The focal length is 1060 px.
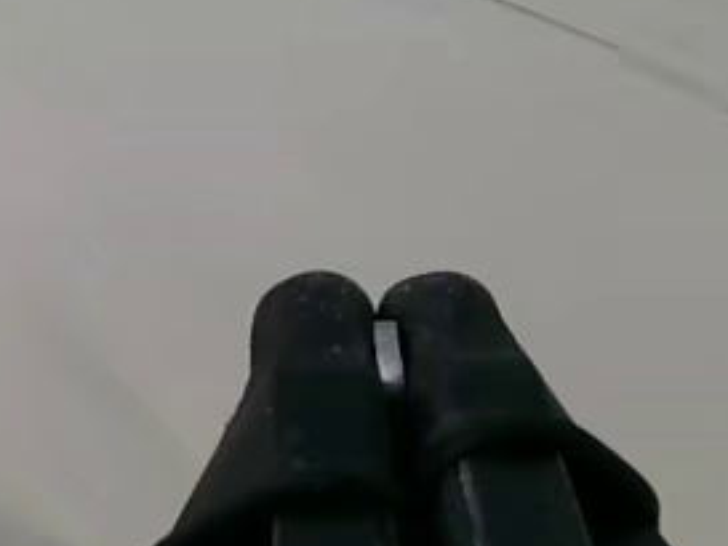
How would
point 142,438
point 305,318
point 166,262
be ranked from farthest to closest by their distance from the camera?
point 166,262 > point 142,438 > point 305,318

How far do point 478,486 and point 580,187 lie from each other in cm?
25.8

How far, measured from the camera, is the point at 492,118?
0.348 meters

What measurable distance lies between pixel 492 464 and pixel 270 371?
1.8 centimetres

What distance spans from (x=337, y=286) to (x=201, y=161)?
27.3 centimetres

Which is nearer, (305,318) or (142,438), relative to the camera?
(305,318)

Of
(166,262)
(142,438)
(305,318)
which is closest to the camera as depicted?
(305,318)

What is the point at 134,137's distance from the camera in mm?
376

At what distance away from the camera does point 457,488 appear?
6.6 cm

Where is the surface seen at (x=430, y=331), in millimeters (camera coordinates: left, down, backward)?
(-5, 5, -85)

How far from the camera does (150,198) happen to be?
34.5 cm

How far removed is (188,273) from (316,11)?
15.7 centimetres

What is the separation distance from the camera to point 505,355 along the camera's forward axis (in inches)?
3.13

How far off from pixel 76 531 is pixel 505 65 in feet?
0.709

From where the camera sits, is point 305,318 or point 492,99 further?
point 492,99

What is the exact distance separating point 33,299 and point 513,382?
0.266 m

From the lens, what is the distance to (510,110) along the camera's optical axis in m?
0.350

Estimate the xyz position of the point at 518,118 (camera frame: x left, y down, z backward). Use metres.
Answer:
(-0.049, -0.050, -0.345)

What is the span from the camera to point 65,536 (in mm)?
248

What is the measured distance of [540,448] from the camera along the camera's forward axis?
2.73 inches

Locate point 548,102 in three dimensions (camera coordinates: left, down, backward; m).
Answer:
(-0.060, -0.056, -0.351)

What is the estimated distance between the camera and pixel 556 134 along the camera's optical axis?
0.336m

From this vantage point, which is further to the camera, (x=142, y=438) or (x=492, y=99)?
(x=492, y=99)
